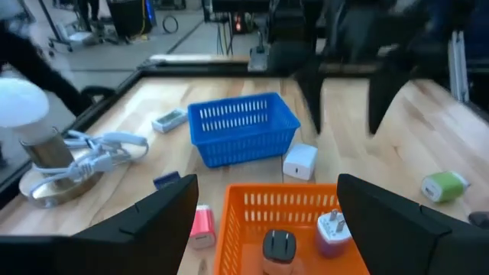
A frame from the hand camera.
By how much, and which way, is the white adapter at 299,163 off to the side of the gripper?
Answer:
6.0 cm right.
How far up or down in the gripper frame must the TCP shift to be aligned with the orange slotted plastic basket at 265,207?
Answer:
10.1 cm down.
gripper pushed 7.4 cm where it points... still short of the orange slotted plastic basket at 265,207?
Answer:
Yep.
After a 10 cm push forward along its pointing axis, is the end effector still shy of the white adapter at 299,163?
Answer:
Yep.
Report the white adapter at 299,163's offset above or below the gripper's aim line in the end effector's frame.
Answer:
8.6 cm down.
